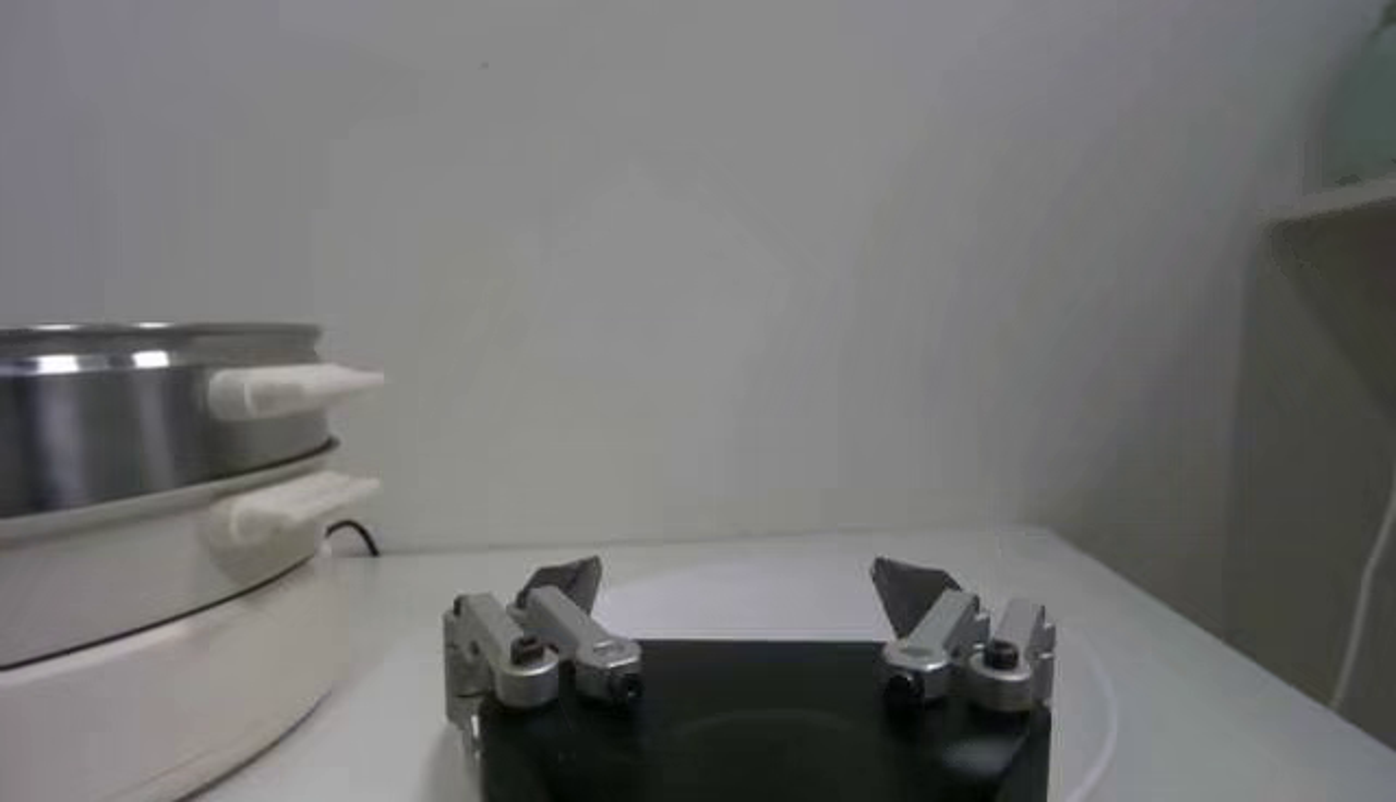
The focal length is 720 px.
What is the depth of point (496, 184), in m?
0.675
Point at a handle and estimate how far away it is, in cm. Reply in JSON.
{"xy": [254, 393], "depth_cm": 32.7}
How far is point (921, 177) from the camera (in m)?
0.672
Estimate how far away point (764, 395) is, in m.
0.695
